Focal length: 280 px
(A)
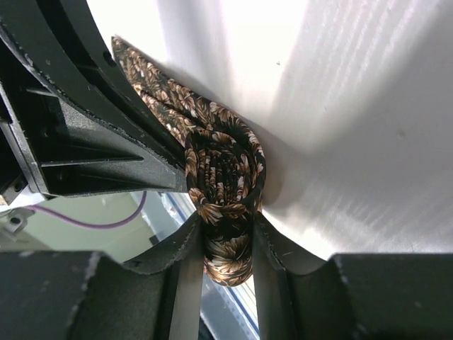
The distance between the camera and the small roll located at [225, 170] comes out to 15.4 centimetres.
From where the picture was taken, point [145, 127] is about 14.9 centimetres away.
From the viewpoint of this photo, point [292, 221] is 17.1 centimetres away.
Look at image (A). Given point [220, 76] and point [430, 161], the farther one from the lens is point [220, 76].
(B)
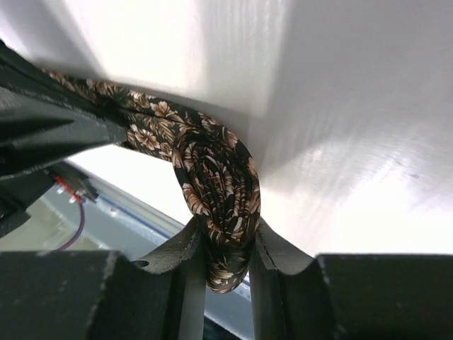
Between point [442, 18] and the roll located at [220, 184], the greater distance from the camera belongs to the roll located at [220, 184].
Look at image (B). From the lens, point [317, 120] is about 13.4 centimetres away.
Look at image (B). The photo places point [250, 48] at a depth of 12.4 centimetres.
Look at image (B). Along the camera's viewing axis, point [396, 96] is 10.7 centimetres out.
